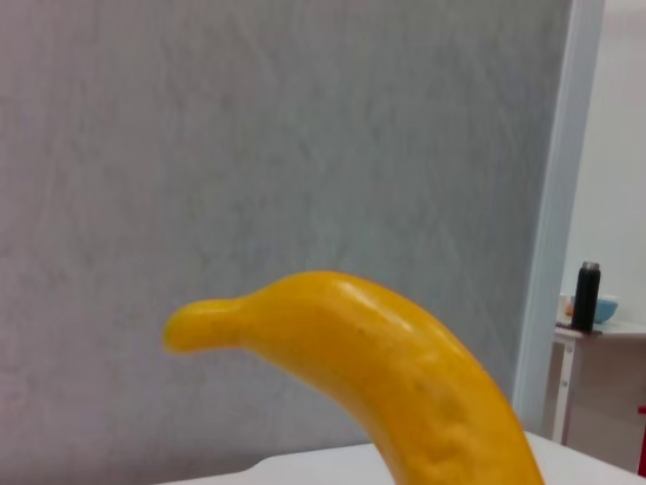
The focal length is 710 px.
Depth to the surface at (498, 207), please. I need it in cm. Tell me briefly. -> The surface at (498, 207) lies at roughly 90.0cm from the camera.
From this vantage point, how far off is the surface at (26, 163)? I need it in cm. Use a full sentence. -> By my estimate, the surface at (26, 163) is 53.3cm from the camera.
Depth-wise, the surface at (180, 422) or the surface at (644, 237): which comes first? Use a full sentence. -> In this photo, of the surface at (180, 422) and the surface at (644, 237), the one closer to the camera is the surface at (180, 422).
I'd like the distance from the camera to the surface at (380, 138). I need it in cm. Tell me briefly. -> The surface at (380, 138) sits 77.3cm from the camera.
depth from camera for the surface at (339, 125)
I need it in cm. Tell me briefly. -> The depth of the surface at (339, 125) is 73.6cm.
